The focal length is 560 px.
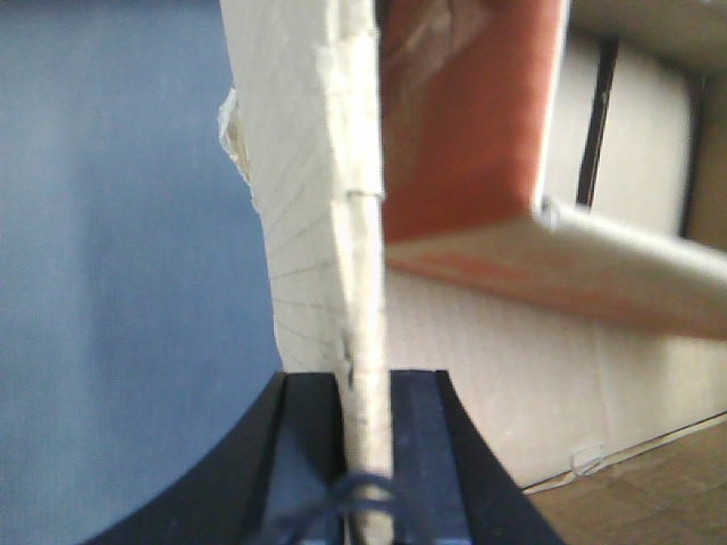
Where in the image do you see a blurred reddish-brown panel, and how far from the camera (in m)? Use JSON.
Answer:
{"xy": [466, 126], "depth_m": 0.166}

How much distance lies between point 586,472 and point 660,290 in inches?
5.89

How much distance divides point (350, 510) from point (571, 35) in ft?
0.949

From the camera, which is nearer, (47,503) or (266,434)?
(266,434)

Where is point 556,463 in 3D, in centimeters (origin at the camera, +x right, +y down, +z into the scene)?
(10.9, 11.5, 30.1)

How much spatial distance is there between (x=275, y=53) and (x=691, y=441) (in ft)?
1.105

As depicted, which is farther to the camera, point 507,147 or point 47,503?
point 47,503

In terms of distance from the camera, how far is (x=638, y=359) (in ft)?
1.053

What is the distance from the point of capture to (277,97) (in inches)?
4.62

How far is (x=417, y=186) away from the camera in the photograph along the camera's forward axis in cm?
19.6

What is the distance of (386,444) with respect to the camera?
3.19 inches

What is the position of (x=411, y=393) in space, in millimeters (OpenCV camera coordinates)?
(10, 24, 93)

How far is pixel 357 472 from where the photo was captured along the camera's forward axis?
0.079 meters

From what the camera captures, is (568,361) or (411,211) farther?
(568,361)

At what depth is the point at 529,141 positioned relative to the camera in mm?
141

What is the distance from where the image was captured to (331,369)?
0.099 m

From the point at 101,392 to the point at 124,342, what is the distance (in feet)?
0.150

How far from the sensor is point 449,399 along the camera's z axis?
94 mm
